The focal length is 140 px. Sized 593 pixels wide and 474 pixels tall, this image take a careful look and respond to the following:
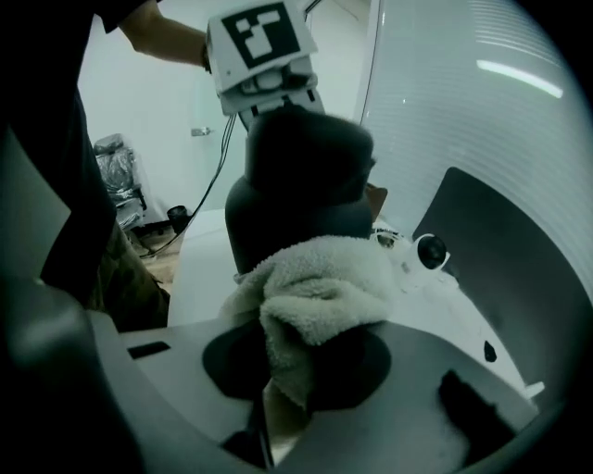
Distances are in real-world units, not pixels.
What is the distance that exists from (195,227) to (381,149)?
25.34 inches

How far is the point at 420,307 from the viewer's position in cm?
20.2

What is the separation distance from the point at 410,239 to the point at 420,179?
0.615ft

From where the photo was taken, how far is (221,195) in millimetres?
1502

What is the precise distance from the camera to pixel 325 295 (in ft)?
0.233

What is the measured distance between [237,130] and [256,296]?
1.594 metres

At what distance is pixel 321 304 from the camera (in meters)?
0.067

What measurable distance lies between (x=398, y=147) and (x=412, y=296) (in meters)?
0.448

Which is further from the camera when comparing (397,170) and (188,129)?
(188,129)

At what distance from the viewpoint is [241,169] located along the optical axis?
138.3 cm

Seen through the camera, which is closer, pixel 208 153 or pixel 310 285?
pixel 310 285

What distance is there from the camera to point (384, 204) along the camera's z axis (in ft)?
1.494

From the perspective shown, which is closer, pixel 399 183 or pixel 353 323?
pixel 353 323

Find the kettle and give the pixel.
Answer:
(297, 181)

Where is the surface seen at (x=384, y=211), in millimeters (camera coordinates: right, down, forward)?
(313, -91, 461)

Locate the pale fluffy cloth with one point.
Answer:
[319,286]

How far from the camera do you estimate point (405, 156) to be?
348mm

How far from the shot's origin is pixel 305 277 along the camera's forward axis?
3.30 inches

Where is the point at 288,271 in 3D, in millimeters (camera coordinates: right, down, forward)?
(-7, 22, 86)
